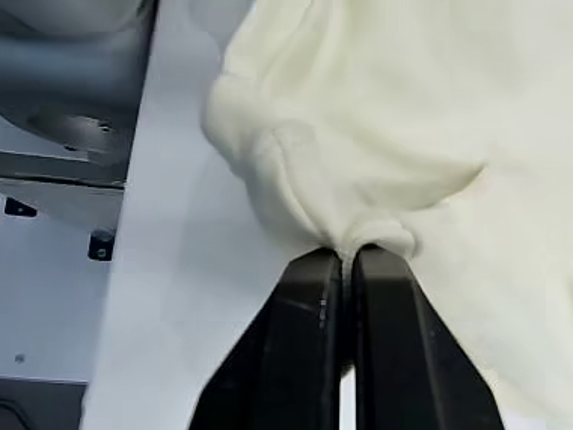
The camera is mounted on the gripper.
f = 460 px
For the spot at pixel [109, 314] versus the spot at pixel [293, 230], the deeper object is the spot at pixel [109, 314].
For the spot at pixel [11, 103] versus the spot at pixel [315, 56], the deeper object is the spot at pixel [11, 103].
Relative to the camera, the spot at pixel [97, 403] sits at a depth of 17.0 cm.
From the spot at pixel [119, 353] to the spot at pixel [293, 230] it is 10.9 cm.
